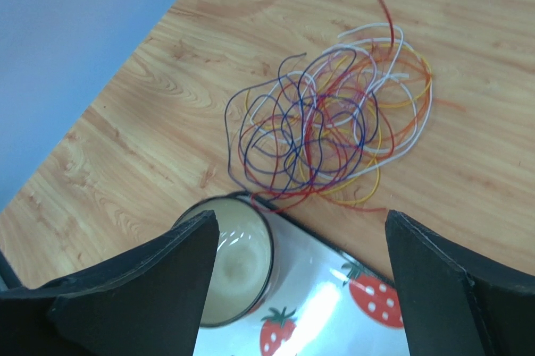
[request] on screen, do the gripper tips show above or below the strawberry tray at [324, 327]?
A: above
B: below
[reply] A
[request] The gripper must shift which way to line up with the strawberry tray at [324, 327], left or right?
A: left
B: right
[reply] B
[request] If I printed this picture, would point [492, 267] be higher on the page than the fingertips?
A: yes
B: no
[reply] B
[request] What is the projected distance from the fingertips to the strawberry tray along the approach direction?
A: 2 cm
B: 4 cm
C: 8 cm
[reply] A
